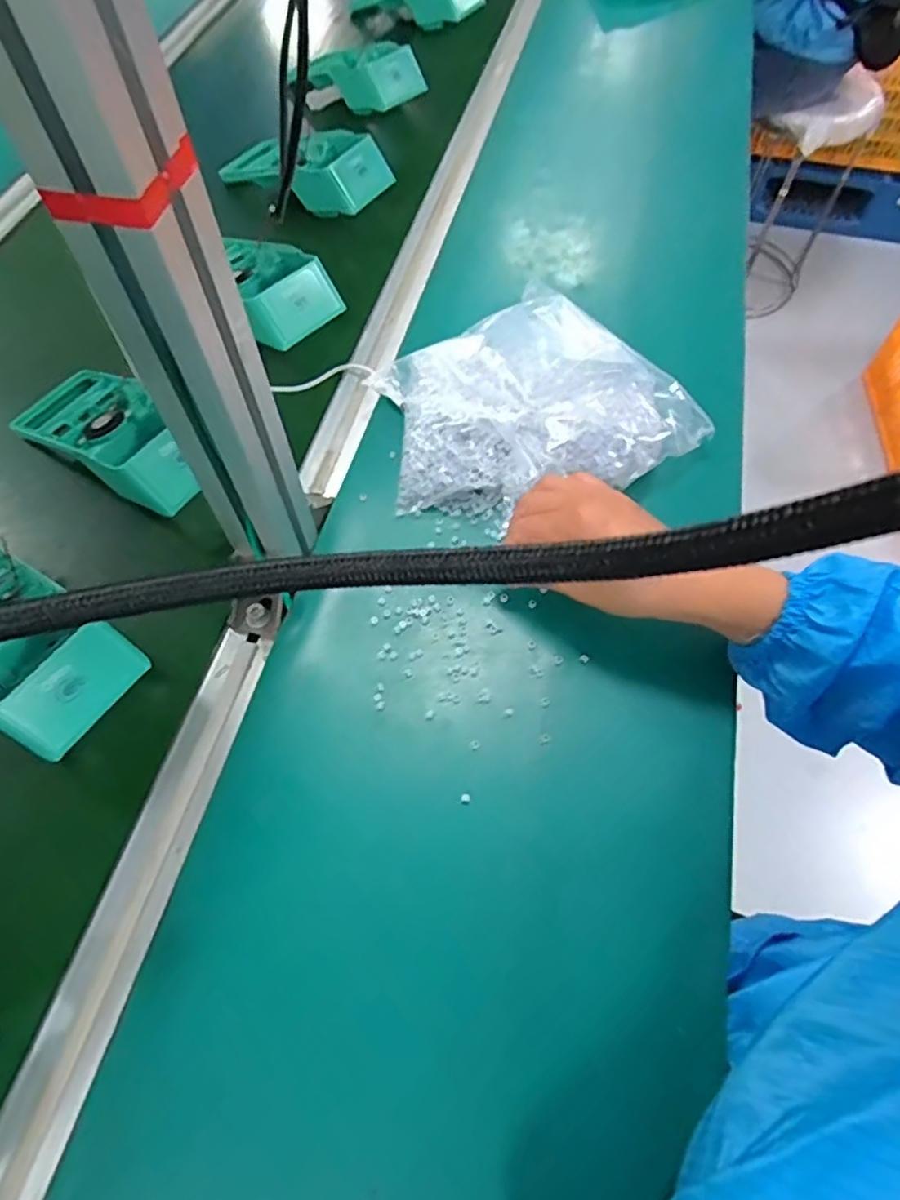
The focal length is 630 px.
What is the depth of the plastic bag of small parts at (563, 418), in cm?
48.5
